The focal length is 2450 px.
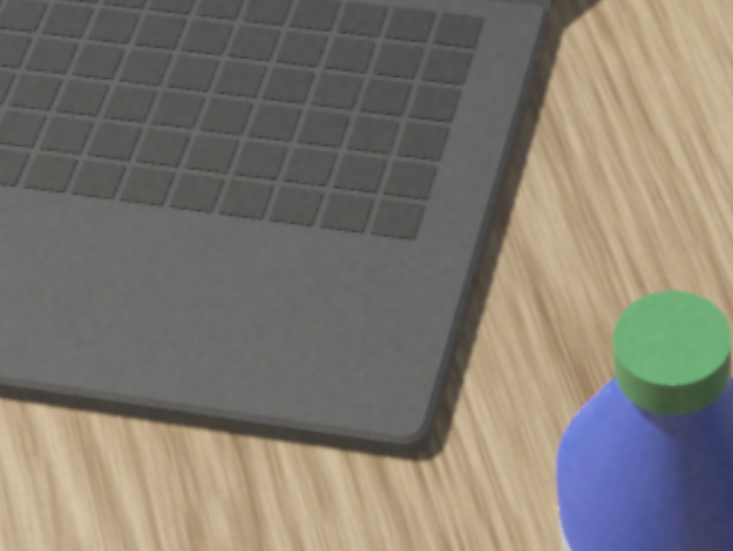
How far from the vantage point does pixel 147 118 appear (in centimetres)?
92.7

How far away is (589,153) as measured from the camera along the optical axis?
909 mm

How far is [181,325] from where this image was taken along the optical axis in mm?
864

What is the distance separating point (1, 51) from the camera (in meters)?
0.956
